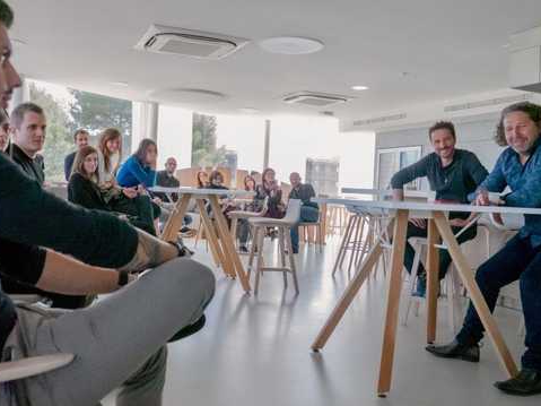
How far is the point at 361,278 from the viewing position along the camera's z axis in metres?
2.35

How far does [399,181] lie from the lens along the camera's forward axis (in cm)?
325

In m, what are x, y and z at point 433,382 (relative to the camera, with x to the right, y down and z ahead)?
(0.70, 0.78, 2.14)

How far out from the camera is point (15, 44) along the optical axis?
5.80m

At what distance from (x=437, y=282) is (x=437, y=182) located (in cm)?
86

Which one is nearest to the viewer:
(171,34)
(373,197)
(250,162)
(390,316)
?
(390,316)

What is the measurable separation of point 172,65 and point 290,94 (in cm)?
222

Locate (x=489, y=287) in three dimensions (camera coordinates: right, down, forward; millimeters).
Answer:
(1059, 409, 2381)

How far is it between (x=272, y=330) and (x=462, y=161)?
1654 mm

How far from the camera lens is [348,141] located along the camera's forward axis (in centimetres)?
1182

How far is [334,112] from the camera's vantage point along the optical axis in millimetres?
9879

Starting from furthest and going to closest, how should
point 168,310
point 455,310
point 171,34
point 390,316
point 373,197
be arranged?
point 373,197, point 171,34, point 455,310, point 390,316, point 168,310

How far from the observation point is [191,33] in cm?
501

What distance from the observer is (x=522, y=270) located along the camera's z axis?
7.76 ft

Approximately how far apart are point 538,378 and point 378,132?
8.60m

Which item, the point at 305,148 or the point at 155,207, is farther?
the point at 305,148

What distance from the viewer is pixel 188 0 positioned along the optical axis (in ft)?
13.9

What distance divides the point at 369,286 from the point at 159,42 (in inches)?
128

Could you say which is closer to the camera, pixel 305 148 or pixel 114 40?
pixel 114 40

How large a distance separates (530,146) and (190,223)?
5983 mm

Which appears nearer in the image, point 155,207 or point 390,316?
point 390,316

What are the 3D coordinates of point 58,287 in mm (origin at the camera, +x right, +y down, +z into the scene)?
(-491, 196, 1172)

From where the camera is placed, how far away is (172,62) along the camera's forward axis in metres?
6.32
